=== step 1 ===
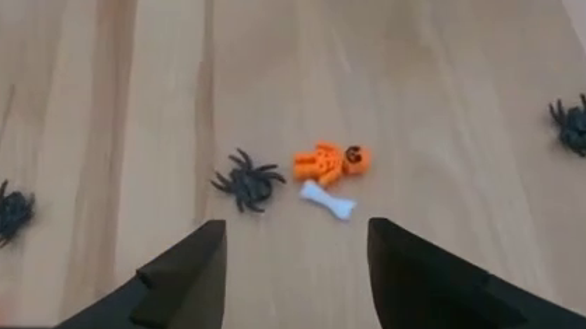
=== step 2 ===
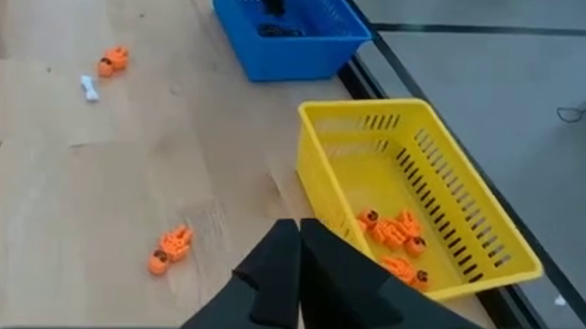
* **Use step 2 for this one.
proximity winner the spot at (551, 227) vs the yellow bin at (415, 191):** the yellow bin at (415, 191)
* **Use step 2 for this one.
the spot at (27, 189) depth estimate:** 0.281 metres
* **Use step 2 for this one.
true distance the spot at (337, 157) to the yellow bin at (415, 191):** 0.066 metres
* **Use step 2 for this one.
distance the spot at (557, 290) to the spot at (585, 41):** 1.974 metres
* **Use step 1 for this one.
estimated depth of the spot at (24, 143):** 0.242 metres
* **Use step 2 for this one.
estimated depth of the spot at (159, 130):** 0.344 metres
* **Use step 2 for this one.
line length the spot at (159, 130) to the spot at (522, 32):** 2.828 metres
